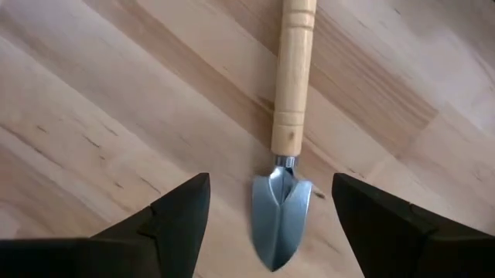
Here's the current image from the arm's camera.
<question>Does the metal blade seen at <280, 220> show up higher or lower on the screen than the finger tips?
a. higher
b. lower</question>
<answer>b. lower</answer>
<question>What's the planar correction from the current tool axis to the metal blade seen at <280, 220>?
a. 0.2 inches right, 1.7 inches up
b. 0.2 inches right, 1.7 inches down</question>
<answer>b. 0.2 inches right, 1.7 inches down</answer>
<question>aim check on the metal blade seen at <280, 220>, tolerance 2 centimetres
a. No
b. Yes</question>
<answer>a. No</answer>
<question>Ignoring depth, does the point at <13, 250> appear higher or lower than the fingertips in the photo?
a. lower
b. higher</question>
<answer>a. lower</answer>
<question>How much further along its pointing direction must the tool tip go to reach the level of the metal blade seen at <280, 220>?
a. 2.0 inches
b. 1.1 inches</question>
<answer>b. 1.1 inches</answer>
